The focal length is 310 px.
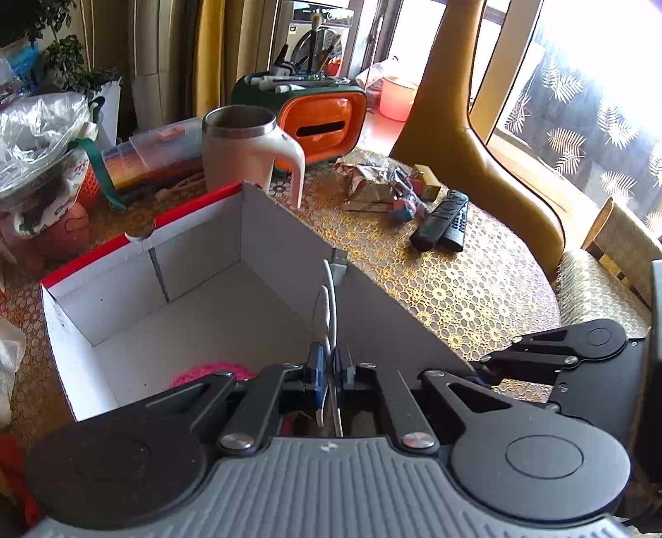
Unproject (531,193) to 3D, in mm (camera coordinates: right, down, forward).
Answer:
(612, -248, 766)

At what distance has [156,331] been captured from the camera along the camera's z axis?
27.1 centimetres

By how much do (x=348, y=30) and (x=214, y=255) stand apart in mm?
2141

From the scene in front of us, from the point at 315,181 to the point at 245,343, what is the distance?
302 mm

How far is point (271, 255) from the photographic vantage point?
300 mm

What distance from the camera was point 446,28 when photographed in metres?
0.596

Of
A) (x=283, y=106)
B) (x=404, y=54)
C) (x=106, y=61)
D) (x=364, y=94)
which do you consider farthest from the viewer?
(x=404, y=54)

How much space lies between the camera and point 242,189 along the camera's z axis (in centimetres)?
27.7

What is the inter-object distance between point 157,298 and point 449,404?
286 mm

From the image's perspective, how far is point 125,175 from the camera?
35.8cm

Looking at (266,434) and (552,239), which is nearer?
(266,434)

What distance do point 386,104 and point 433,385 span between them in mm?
2630

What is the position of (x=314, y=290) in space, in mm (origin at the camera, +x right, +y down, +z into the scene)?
(-12, 13, 276)

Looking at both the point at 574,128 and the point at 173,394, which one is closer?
the point at 173,394

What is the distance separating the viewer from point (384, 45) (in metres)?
2.186

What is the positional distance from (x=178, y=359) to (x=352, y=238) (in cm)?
26.6

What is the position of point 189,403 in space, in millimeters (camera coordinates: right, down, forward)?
(-40, 37, 77)

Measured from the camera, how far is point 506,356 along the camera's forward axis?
174mm

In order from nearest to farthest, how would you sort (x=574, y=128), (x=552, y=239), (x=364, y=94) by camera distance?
1. (x=364, y=94)
2. (x=552, y=239)
3. (x=574, y=128)

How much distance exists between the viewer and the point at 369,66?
223.7cm

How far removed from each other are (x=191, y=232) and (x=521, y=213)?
0.863m

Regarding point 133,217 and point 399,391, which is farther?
point 133,217

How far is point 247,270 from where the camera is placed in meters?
0.339
